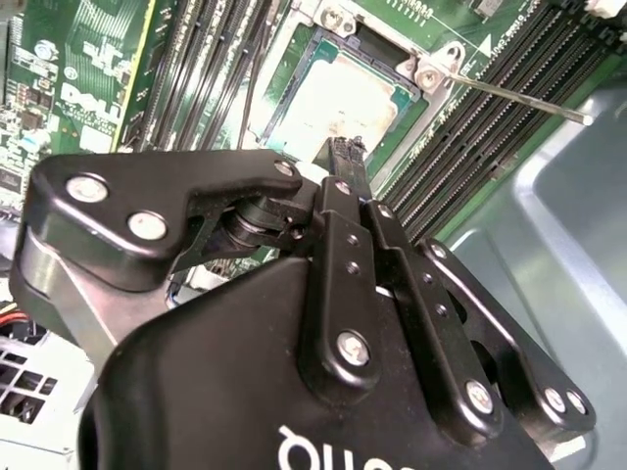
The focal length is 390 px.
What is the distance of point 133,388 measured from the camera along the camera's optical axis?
52 millimetres

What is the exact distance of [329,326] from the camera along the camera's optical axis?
6.9 cm

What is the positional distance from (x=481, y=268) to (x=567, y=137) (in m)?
0.071

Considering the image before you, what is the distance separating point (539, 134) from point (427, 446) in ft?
0.539

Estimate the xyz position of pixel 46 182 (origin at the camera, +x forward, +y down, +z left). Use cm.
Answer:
(6.8, -0.9, 4.7)

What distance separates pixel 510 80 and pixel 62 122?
20.3cm

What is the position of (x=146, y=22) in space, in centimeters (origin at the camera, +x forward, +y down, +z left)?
(12.5, -6.9, 5.4)

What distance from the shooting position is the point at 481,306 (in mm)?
111

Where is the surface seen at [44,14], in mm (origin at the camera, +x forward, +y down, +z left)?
(153, -88, 107)

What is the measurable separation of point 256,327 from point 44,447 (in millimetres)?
225

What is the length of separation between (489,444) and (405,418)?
1.9cm

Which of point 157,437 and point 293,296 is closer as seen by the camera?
point 157,437

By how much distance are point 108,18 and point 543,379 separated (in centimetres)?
19.4

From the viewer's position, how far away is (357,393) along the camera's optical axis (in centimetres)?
6.3

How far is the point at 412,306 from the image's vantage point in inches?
3.64

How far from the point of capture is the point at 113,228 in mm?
68

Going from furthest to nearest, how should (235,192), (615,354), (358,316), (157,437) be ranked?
1. (615,354)
2. (235,192)
3. (358,316)
4. (157,437)

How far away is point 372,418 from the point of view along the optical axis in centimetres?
6.6

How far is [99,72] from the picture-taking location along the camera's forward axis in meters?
0.167

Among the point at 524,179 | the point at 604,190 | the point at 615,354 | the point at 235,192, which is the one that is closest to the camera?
the point at 235,192

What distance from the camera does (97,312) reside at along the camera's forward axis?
6.6cm

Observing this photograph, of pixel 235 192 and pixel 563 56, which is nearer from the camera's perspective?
pixel 235 192

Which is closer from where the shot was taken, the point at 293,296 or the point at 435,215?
the point at 293,296
